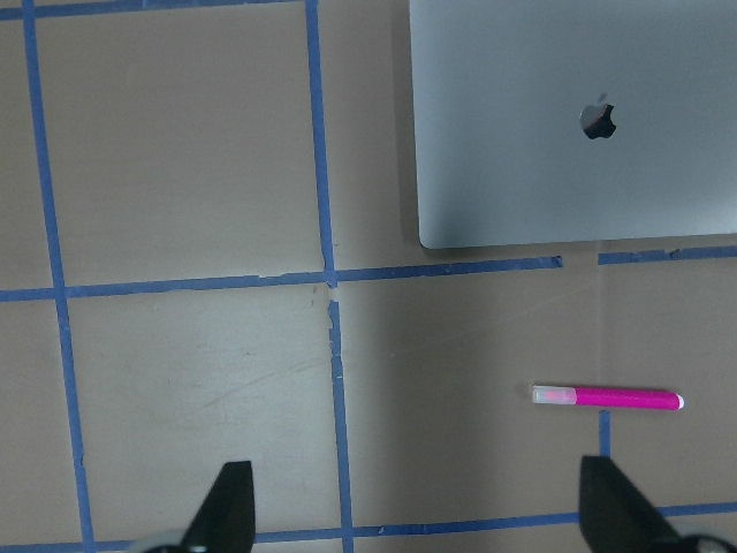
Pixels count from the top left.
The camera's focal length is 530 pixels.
Question: what depth is the notebook at (554,151) at
Give it in centimeters. Roughly is fine.
Answer: About 45 centimetres

Question: Find the distance between the pen at (606,399) and the camera. Give it in centimeters. Roughly is fine.
Answer: About 47 centimetres

Question: Give me the range from the camera to point (141,85). Give it in centimeters. Roughly is fine.
Answer: About 45 centimetres

